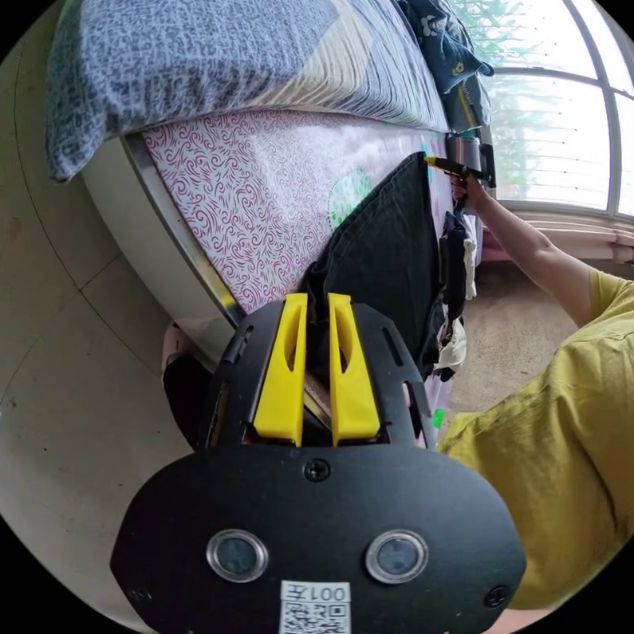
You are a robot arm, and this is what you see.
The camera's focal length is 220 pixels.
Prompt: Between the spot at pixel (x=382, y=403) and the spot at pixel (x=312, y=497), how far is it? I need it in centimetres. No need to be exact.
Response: around 4 cm

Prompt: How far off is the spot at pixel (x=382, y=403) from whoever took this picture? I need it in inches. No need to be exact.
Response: around 3 in

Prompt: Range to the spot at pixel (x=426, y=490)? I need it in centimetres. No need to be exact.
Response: around 4 cm

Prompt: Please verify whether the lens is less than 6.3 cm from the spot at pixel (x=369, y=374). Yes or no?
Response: no

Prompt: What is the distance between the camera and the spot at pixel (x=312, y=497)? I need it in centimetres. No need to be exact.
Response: around 4 cm

